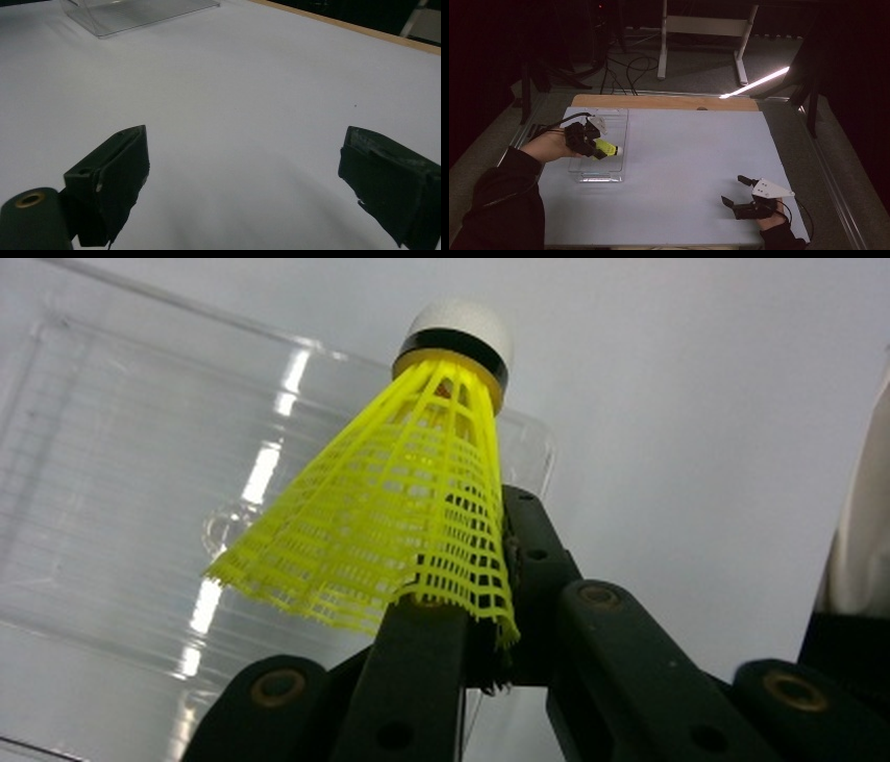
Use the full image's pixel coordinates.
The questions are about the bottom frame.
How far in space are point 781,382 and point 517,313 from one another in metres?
0.151

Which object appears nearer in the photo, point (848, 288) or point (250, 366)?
point (250, 366)

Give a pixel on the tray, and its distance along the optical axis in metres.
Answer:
(116,469), 0.225 metres

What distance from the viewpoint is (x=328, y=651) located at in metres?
0.229

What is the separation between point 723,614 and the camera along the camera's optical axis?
24.2 cm

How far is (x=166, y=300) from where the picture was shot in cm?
22.9

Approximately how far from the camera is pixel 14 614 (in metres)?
0.219

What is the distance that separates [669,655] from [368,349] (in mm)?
215

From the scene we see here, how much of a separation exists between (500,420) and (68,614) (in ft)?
0.772

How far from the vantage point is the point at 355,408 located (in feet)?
0.767

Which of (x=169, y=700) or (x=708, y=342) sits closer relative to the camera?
(x=169, y=700)

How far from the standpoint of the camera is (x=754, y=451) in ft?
0.807

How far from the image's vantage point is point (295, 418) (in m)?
0.232

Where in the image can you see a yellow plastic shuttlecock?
[420, 488]

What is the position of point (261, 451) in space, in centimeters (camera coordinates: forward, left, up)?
(23.0, 9.3, 2.9)

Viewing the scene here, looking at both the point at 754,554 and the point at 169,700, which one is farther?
the point at 754,554

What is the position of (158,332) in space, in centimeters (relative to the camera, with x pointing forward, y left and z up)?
(22.9, 14.5, 9.0)

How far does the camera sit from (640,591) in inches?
9.45

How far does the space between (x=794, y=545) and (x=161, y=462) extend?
335 mm
